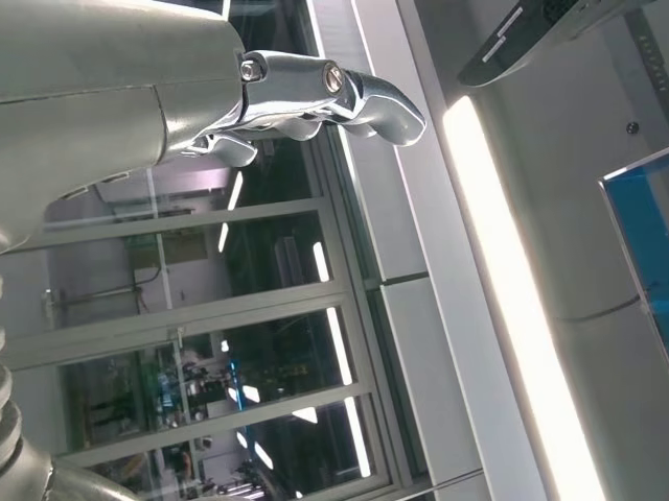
Q1. the depth at the point at (x=367, y=461)?
A. 3.7 m
B. 2.5 m
A1. B

Q2. the depth at the point at (x=328, y=354)?
A. 2.7 m
B. 1.5 m
C. 8.3 m
D. 4.7 m
A2. A

Q3. the depth at the point at (x=627, y=224)?
A. 3.4 m
B. 2.1 m
C. 0.9 m
D. 1.4 m
A3. D

Q4. the depth at the point at (x=369, y=343)?
A. 5.5 m
B. 2.7 m
C. 11.5 m
A4. B

Q5. the depth at the point at (x=356, y=273)?
A. 0.4 m
B. 2.8 m
C. 1.4 m
D. 0.7 m
A5. B

Q6. the depth at the point at (x=652, y=254)?
A. 0.6 m
B. 1.4 m
A6. B

